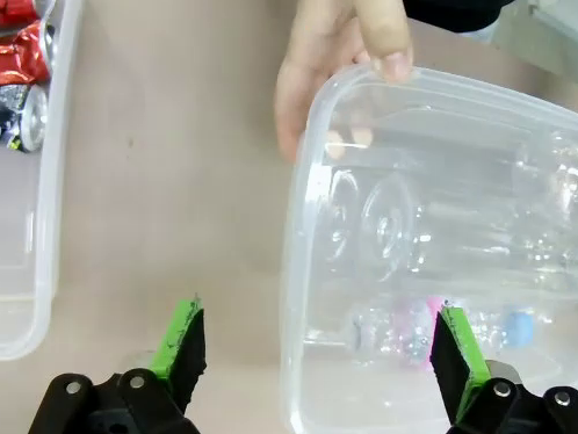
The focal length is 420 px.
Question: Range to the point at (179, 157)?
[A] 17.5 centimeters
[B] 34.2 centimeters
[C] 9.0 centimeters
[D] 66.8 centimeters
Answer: B

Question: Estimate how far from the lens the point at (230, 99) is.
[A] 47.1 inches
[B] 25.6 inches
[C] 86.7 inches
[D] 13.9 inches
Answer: D

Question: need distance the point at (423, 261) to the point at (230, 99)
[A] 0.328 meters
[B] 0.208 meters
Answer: B

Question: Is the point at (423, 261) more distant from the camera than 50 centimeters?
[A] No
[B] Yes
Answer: A

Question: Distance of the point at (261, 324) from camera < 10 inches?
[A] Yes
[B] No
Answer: B

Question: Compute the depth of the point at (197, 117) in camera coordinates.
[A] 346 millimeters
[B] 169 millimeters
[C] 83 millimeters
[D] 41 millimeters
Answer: A

